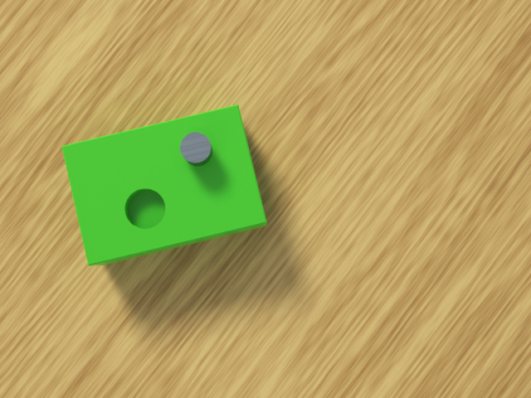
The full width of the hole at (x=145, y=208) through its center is 1.5 cm.
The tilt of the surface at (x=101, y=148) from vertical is 90 degrees.
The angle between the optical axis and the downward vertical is 5 degrees.
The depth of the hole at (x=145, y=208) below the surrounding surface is 0.6 cm.
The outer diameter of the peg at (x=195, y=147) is 1.1 cm.
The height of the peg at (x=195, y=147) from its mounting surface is 1.0 cm.
